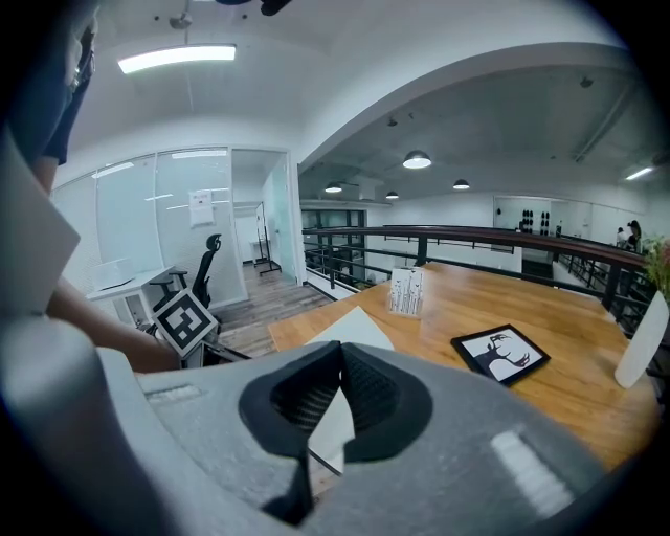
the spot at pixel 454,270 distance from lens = 0.760 metres
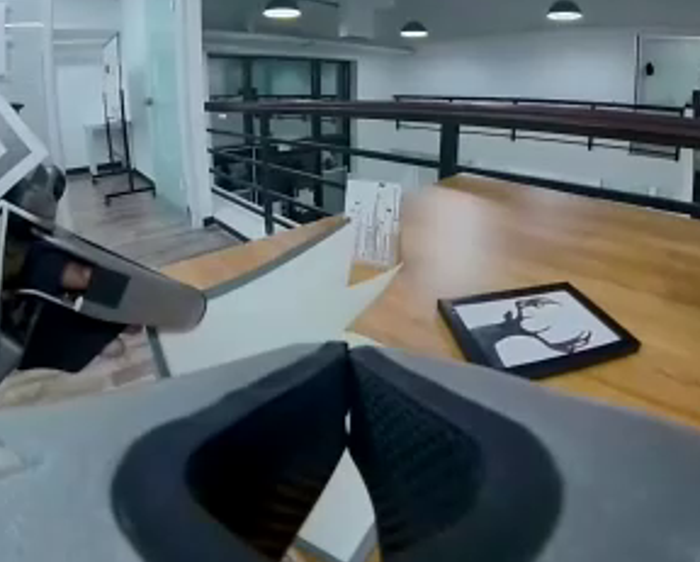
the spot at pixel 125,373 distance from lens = 1.412 metres
